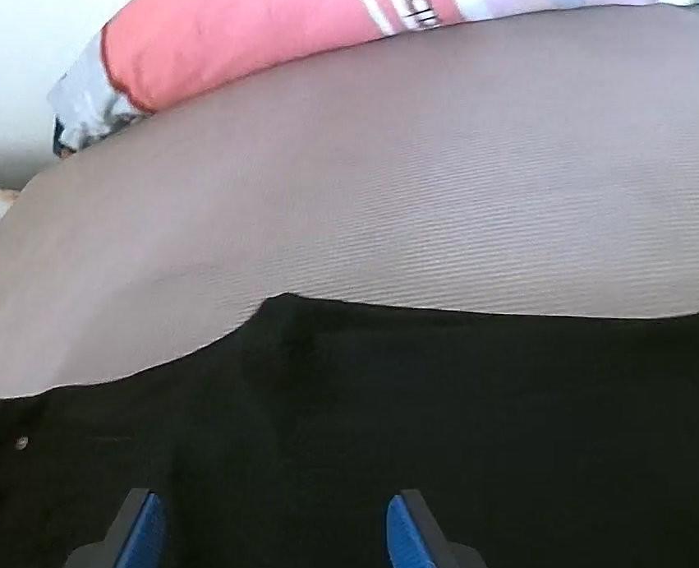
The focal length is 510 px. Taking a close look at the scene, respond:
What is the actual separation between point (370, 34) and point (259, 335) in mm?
326

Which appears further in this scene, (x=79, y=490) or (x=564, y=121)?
(x=564, y=121)

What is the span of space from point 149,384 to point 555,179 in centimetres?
26.2

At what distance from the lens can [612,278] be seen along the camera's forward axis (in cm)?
22.5

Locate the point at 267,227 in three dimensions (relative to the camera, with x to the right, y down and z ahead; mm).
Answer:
(-54, -38, 336)

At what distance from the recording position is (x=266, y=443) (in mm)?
225

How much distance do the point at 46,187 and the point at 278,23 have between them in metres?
0.37

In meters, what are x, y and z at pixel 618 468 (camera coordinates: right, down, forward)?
(0.108, 0.066, 0.169)

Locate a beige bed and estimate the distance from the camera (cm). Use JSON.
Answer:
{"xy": [441, 157], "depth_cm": 31.6}

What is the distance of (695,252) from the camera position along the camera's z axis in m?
0.22

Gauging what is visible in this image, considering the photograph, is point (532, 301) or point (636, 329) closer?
point (636, 329)

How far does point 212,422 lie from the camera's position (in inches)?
9.51

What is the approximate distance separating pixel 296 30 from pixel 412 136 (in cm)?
19.2

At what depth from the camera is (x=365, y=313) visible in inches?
9.64

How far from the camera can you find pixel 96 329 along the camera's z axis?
0.34 metres

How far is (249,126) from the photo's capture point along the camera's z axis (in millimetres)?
432

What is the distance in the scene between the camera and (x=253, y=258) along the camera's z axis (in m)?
0.32

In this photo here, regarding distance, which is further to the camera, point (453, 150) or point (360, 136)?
point (360, 136)
